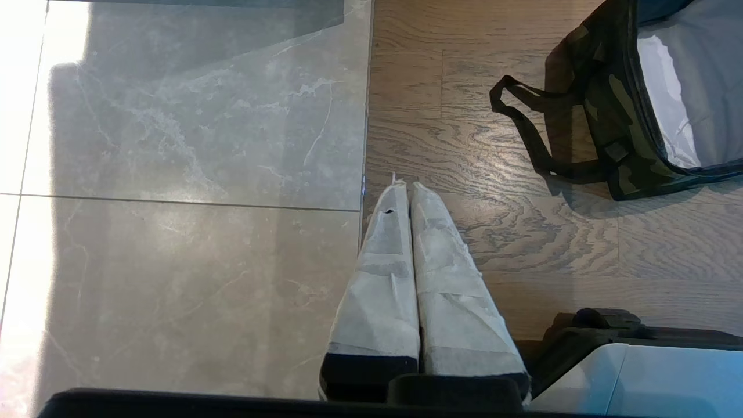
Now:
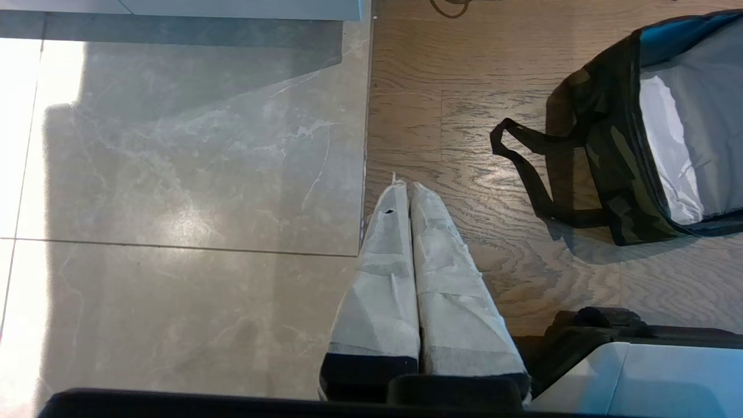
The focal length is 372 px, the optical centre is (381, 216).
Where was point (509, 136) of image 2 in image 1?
[509, 94]
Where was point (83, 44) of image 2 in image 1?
[89, 4]
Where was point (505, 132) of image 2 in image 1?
[504, 90]
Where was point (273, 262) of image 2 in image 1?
[275, 216]
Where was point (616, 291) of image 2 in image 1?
[614, 246]
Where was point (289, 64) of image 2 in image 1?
[293, 24]
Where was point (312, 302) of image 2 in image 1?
[314, 256]
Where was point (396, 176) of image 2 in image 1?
[397, 134]
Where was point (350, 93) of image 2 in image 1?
[352, 53]
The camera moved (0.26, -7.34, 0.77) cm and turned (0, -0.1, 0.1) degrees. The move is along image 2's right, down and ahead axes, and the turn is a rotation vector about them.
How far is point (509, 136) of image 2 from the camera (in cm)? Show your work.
Match in image 1: (509, 94)
Lens distortion: small
Corrected for the turn = (509, 94) rotated by (0, 0.1, -0.1) degrees = (510, 94)
Shift in y = 94 - 136 = -42 px
Pixels from centre = 94 - 216 = -122 px
Depth = (focal length * move down - pixels from centre * move ahead) / shift = (372 * (-7.34) - (-122) * 0.77) / (-42) = (-2730.48 - (-93.94)) / (-42) = -2636.54 / (-42) = 62.8 cm
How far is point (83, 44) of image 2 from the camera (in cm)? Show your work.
Match in image 1: (89, 4)
Lens distortion: too large to triangulate
Estimated depth ~ 64.1 cm
